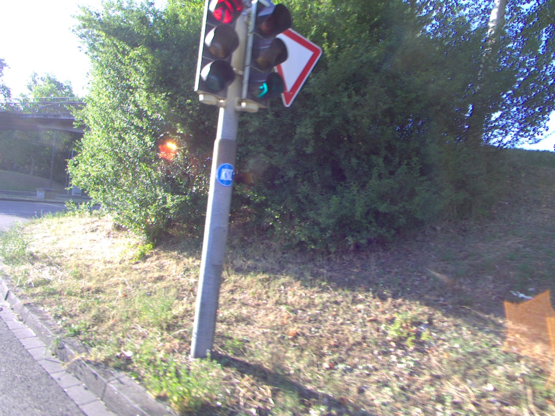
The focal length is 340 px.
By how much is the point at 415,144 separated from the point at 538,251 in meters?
2.42

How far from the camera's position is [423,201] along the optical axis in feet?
16.4

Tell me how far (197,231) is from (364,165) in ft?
12.3

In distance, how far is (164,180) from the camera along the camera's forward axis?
6647mm

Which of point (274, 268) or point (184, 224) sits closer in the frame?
point (274, 268)

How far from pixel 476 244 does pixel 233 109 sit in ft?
14.4

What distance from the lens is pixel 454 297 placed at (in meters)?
4.04

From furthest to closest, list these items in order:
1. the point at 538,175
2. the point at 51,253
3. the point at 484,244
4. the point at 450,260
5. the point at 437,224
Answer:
the point at 538,175 → the point at 51,253 → the point at 437,224 → the point at 484,244 → the point at 450,260

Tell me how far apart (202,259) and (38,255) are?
3370 millimetres

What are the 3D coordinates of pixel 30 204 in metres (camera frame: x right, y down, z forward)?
(-17.21, -0.26, 25.00)

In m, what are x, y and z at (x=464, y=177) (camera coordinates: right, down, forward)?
(3.42, -0.54, 6.08)

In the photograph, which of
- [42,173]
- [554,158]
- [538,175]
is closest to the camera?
[538,175]

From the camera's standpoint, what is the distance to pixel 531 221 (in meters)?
5.97

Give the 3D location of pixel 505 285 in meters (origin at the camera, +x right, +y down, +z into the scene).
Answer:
(2.81, 0.92, 4.05)

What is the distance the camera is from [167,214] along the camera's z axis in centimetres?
649

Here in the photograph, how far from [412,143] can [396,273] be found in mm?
2176

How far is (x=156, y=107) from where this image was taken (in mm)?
5347

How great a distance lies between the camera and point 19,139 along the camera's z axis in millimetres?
60652

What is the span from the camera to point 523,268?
423 cm

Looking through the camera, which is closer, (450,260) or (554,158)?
(450,260)

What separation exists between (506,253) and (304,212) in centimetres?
324

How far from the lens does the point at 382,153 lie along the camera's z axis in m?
5.74

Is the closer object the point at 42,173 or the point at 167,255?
the point at 167,255
